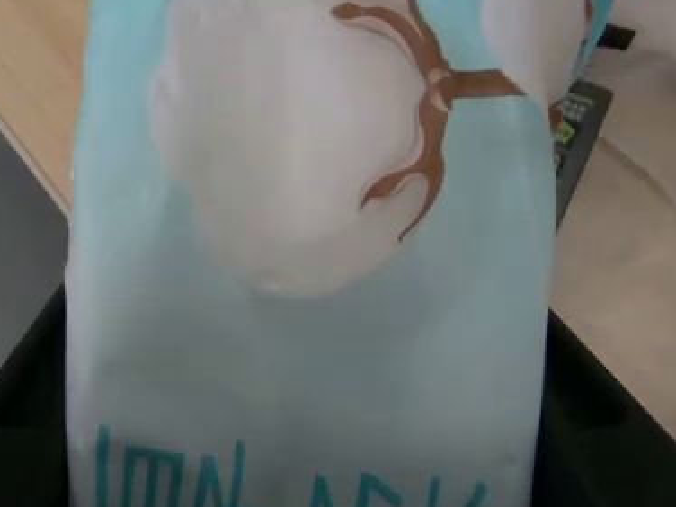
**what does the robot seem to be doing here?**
gripping or picking up a soft pack

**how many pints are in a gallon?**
there are 8 pints in a gallon.

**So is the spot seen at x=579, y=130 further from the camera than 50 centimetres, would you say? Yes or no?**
no

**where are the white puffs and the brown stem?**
they're printed on the front of the light blue pack.

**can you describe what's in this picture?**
a close-up of a light blue soft pack with white cotton-like puffs, a brown stem and teal lettering, with dark gripper parts at the lower sides and a tan surface behind it.

